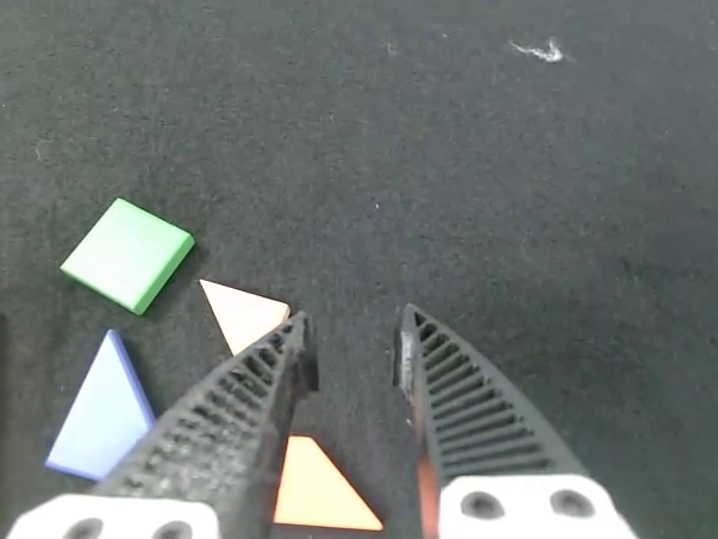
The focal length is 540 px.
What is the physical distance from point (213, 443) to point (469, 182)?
16.5 cm

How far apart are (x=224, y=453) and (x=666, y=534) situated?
0.500ft

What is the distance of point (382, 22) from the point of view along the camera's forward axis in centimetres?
26.3

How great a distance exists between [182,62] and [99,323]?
12.9cm

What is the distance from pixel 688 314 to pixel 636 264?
25mm

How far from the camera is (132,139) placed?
9.31 inches

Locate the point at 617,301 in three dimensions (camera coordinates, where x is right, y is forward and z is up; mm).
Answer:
(96, 202, -12)

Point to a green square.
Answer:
(128,252)

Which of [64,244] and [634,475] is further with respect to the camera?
[64,244]

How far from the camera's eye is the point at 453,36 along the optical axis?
258 millimetres

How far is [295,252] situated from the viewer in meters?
0.21

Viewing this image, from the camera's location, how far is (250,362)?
0.11 m

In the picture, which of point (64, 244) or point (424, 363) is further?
point (64, 244)

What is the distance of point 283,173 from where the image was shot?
0.750ft

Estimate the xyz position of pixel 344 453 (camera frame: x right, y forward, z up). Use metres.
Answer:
(-0.005, 0.182, -0.062)

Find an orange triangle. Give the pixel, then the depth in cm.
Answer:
(318, 487), 17.6 cm

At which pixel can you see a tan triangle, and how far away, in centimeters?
[247, 313], 19.6 centimeters

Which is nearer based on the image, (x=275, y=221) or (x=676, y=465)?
(x=676, y=465)

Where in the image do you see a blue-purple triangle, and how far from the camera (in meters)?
[104,407], 0.182 meters

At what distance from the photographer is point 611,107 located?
0.783ft

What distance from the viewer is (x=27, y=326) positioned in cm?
20.3
